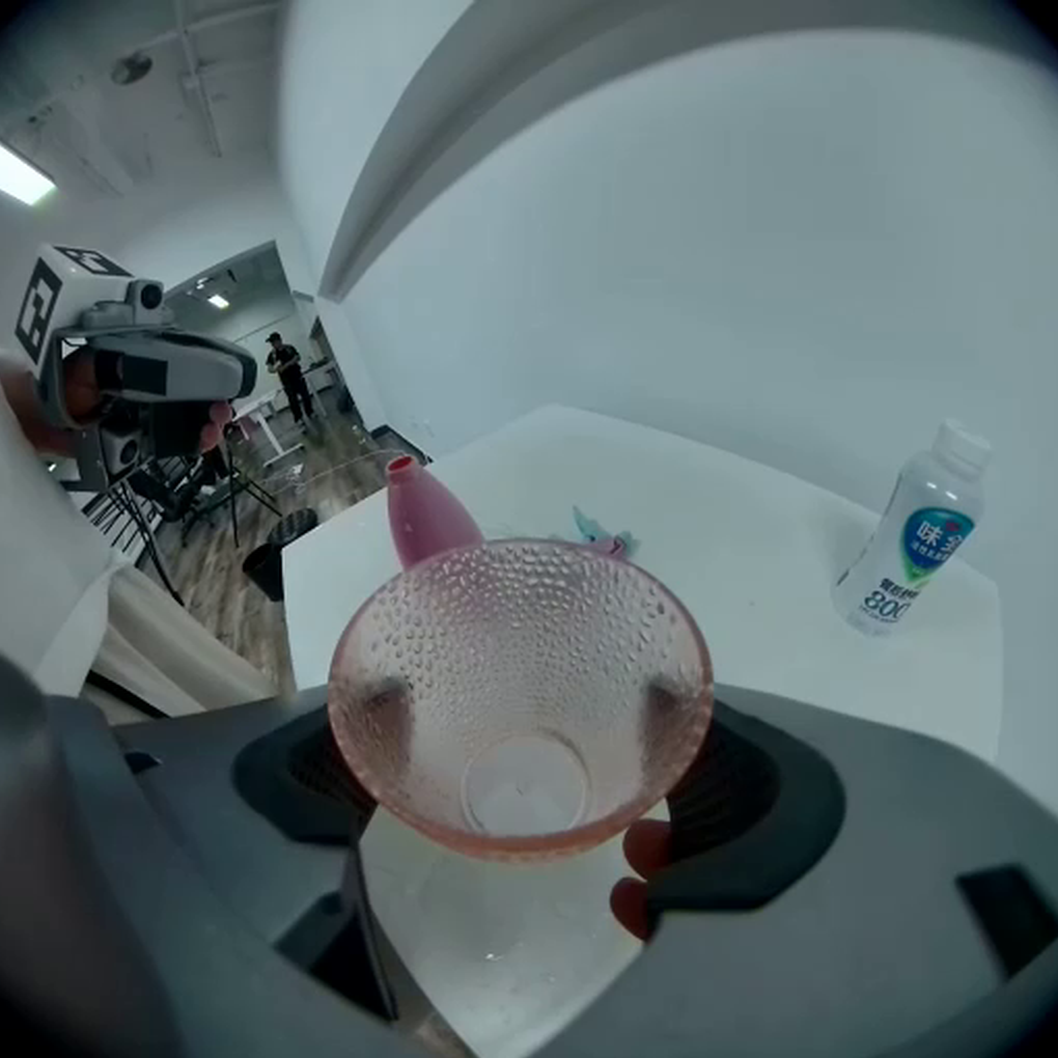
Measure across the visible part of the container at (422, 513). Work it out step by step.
Physical size: about 5.8 cm
Edges: (389, 517), (453, 493)
Apparent size = sqrt((453 - 389)^2 + (517 - 493)^2) = 68 px
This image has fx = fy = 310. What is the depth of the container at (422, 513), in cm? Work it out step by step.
Distance = focal length * physical size / apparent size = 310 * 5.8 / 68 = 26.4 cm
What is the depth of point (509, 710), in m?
0.10
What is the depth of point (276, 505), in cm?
246.9
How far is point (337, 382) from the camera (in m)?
4.30
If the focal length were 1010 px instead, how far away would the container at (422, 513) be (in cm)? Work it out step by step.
Distance = focal length * physical size / apparent size = 1010 * 5.8 / 68 = 86.1 cm
